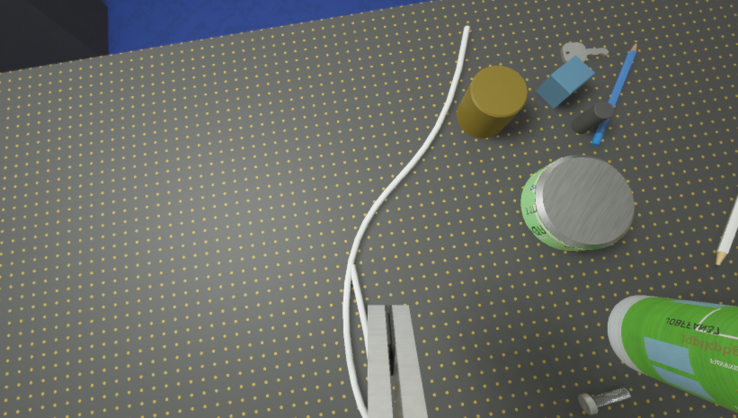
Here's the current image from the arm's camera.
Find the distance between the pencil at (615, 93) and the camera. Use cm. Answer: 30.2
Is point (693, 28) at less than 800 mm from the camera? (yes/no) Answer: Yes.
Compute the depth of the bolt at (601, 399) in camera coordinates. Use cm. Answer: 24.9
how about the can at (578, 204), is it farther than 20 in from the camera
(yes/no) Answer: No.
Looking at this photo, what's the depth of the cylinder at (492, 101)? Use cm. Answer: 26.0
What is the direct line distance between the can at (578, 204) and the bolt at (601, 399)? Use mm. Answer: 166
